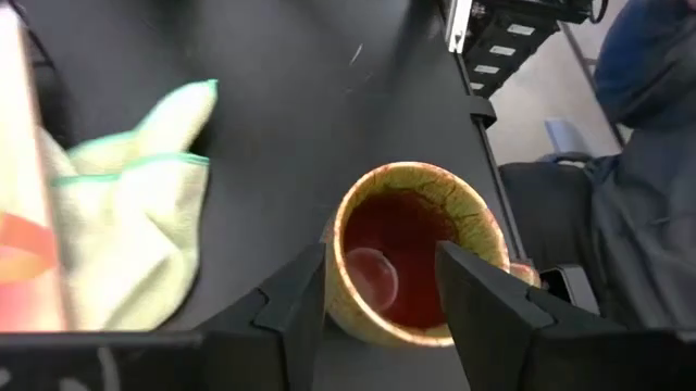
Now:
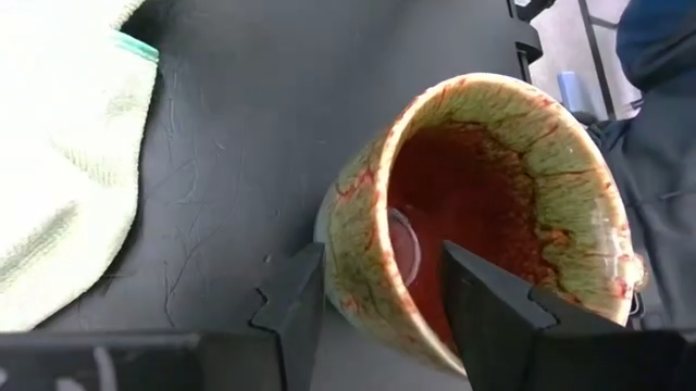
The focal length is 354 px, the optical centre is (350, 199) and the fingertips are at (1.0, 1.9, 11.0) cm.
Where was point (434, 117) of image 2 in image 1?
[375, 189]
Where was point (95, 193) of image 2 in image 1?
[175, 253]
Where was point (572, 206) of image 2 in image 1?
[475, 237]
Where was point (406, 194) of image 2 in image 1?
[381, 240]
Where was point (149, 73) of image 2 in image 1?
[203, 173]
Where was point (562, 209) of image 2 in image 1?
[471, 239]
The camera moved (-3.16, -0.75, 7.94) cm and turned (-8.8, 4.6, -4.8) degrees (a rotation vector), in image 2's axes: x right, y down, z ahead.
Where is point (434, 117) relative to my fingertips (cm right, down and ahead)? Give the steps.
Same point in image 1: (375, 189)
Lens distortion: small
Without the rotation = (375, 189) rotated by (8.8, -4.6, 4.8) degrees = (350, 135)
Disparity in x = 350 - 434 = -84 px
Pixels from centre = 350 - 350 = 0 px
Depth = (focal length · move right - pixels from centre · move ahead) / disparity = (354 · (-3.16) - 0 · 7.94) / (-84) = (-1118.64 - 0) / (-84) = -1118.64 / (-84) = 13.3 cm
Right of the camera = (x - centre x) · depth / focal length = (434 - 350) · 13.3 / 354 = 3.2 cm
Down from the camera = (y - centre y) · depth / focal length = (117 - 199) · 13.3 / 354 = -3.1 cm
From the fingertips = (right, down, depth) - fingertips = (3.2, -3.1, 13.3) - (1.0, 1.9, 11.0) = (2.2, -5.0, 2.3) cm
Between the fingers? no
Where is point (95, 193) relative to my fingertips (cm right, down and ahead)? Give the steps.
Same point in image 1: (175, 253)
Lens distortion: small
Without the rotation = (175, 253) rotated by (8.8, -4.6, 4.8) degrees = (138, 183)
Disparity in x = 138 - 95 = 43 px
Pixels from centre = 138 - 350 = -212 px
Depth = (focal length · move right - pixels from centre · move ahead) / disparity = (354 · (-3.16) - (-212) · 7.94) / 43 = (-1118.64 - (-1683.28)) / 43 = 564.64 / 43 = 13.1 cm
Right of the camera = (x - centre x) · depth / focal length = (95 - 350) · 13.1 / 354 = -9.4 cm
Down from the camera = (y - centre y) · depth / focal length = (193 - 199) · 13.1 / 354 = -0.2 cm
From the fingertips = (right, down, depth) - fingertips = (-9.4, -0.2, 13.1) - (1.0, 1.9, 11.0) = (-10.4, -2.1, 2.1) cm
Between the fingers? no
